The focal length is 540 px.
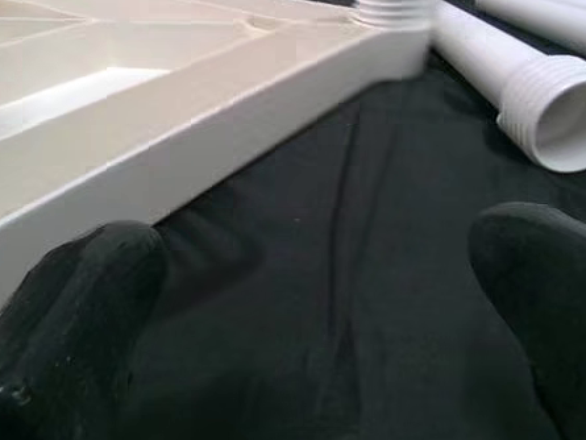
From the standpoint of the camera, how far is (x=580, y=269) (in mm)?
75

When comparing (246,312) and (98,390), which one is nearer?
(98,390)

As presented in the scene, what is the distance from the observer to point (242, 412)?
13.0cm

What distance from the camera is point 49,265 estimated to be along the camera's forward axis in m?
0.077

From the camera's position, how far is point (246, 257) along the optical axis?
7.09 inches

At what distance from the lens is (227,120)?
0.204m

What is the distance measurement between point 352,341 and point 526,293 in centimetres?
6.9

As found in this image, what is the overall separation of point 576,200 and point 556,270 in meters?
0.140

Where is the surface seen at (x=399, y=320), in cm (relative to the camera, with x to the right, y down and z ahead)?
(3.1, 2.9, 15.5)

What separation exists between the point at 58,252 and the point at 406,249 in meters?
0.125

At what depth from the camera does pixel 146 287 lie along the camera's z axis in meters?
0.090

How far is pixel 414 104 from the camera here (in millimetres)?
285

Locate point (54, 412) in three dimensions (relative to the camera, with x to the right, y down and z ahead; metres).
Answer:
(-0.028, 0.022, 0.062)

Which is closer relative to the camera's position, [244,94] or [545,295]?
[545,295]

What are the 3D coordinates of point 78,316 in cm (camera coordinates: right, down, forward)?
(-2.7, 1.2, 6.7)

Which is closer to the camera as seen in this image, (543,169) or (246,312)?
(246,312)

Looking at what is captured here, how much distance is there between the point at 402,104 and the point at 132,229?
8.68 inches

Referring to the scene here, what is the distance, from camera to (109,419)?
0.255 ft

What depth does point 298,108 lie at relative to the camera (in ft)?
0.795

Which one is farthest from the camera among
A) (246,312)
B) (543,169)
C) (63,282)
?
(543,169)

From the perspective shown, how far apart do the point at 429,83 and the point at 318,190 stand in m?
0.135

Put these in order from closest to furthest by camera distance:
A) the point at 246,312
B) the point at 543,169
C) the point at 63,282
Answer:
1. the point at 63,282
2. the point at 246,312
3. the point at 543,169

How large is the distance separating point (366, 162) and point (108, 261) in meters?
0.167
